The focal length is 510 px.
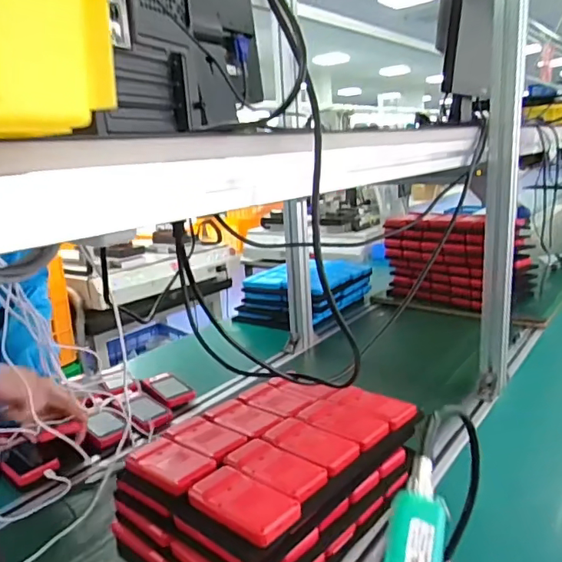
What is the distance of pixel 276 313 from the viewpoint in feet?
4.916

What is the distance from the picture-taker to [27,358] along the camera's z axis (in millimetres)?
942

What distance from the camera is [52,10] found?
0.234 meters

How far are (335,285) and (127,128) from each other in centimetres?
115.3

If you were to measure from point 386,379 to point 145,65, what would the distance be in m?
0.804

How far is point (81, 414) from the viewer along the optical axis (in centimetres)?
83.8

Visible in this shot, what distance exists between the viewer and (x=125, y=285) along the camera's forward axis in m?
2.155

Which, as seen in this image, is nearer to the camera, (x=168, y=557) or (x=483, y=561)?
(x=168, y=557)

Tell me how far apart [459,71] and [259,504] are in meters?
1.014

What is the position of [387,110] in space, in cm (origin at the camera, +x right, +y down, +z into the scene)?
(57.6, -92.2, 278.9)

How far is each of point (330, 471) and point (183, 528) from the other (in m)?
0.179

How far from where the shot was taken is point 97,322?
6.707 ft

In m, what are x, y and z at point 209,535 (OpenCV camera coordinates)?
(-0.076, 0.273, 0.551)

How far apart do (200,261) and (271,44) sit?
1460mm

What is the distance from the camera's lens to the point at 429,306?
1.648 m

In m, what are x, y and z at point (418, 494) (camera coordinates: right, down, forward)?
(0.094, 0.146, 0.351)

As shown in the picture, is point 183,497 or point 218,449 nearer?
point 183,497

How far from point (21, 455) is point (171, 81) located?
67.2 centimetres

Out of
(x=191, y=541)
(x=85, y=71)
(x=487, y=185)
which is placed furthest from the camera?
(x=487, y=185)

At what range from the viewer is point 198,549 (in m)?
0.558

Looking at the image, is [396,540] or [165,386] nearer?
[396,540]

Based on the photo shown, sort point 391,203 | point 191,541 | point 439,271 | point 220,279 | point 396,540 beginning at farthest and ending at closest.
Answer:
point 391,203 > point 220,279 > point 439,271 > point 191,541 > point 396,540

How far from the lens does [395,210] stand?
2.884m
